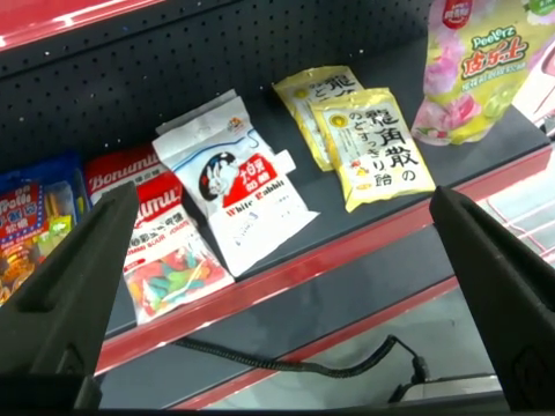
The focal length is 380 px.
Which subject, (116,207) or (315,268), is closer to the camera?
(116,207)

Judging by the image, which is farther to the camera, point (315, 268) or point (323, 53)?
point (323, 53)

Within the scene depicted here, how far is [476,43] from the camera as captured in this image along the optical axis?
471 mm

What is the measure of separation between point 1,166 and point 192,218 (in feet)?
0.96

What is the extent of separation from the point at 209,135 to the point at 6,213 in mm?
292

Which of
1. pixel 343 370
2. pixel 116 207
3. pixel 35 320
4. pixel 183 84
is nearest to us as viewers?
pixel 35 320

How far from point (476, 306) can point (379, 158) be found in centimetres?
45.2

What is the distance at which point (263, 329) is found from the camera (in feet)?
2.74

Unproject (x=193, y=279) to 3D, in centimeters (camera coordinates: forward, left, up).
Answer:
(46.8, 10.6, -9.0)

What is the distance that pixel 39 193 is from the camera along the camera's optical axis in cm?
50.7

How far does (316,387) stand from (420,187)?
540mm

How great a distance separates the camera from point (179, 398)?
2.526 feet

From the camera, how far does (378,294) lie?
87.5 centimetres

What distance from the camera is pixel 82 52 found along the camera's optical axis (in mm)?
468

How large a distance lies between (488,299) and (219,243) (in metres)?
0.41

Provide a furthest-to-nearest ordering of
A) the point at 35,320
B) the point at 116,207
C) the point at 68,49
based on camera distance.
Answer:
1. the point at 68,49
2. the point at 116,207
3. the point at 35,320

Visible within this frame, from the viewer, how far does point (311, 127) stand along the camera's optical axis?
577mm

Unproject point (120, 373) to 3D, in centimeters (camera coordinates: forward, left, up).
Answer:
(79.0, 33.7, -35.7)

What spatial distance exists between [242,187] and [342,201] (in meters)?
0.14

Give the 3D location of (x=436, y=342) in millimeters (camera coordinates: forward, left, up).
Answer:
(897, -368, -315)

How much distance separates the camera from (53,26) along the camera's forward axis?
0.13 meters

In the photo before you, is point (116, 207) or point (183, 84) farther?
point (183, 84)

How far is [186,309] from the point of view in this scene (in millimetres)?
465
